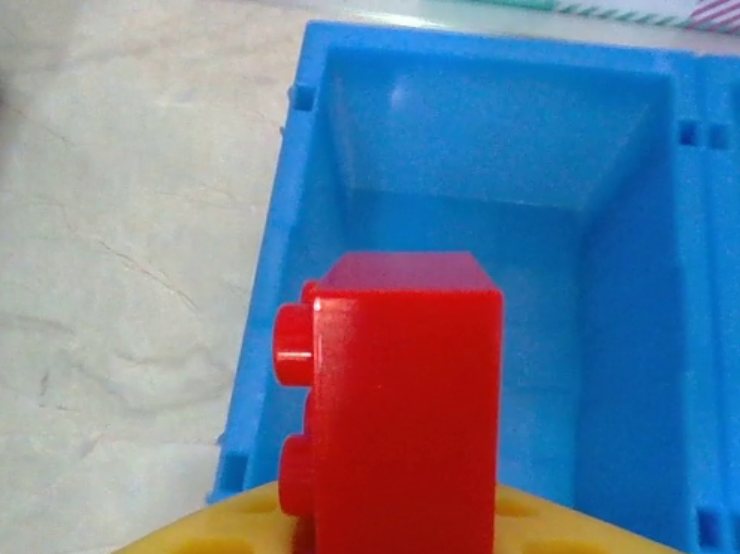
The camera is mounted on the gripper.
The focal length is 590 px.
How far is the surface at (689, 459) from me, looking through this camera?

17.2 centimetres.

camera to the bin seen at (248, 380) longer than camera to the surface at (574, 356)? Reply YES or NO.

NO

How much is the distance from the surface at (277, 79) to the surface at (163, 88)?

About 7.0 centimetres.

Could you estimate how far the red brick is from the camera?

That's 5.3 centimetres.

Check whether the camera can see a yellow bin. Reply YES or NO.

NO

